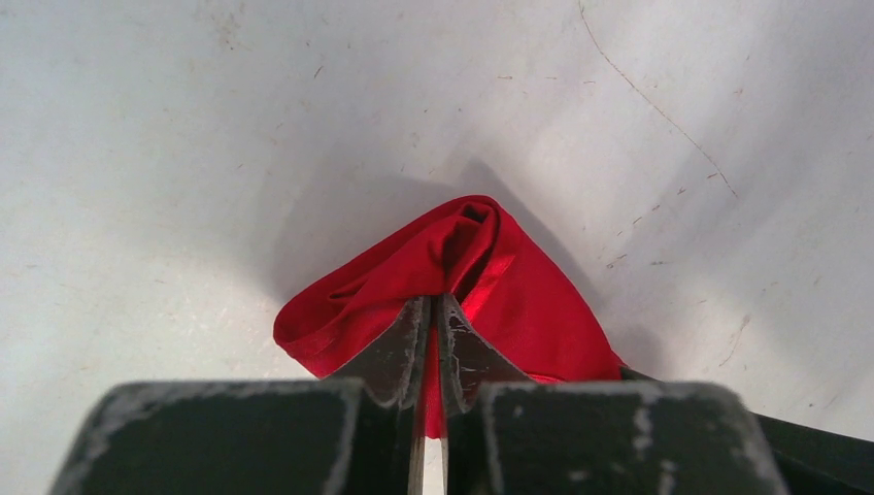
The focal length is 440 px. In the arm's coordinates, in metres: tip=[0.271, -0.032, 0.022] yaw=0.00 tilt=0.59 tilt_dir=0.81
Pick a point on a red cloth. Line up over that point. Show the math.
Red cloth: at (463, 253)
Going straight down, the gripper lands at: (417, 281)
Error right in the picture ≈ 0.010 m
Error up in the picture ≈ 0.016 m
Picture right, in the arm's axes = (cos(yaw), sin(yaw)) = (cos(0.00), sin(0.00)) = (1.000, 0.000)
Picture up, in the arm's axes = (-sin(yaw), cos(yaw)) = (0.000, 1.000)
Move = error right × picture right + error up × picture up = 0.010 × (1.000, 0.000) + 0.016 × (0.000, 1.000) = (0.010, 0.016) m
Target = tip + move = (0.271, -0.032) + (0.010, 0.016) = (0.281, -0.016) m
Length of the move = √(0.010² + 0.016²) = 0.019 m
Already lined up (within 0.02 m)? 0.019 < 0.02, so yes
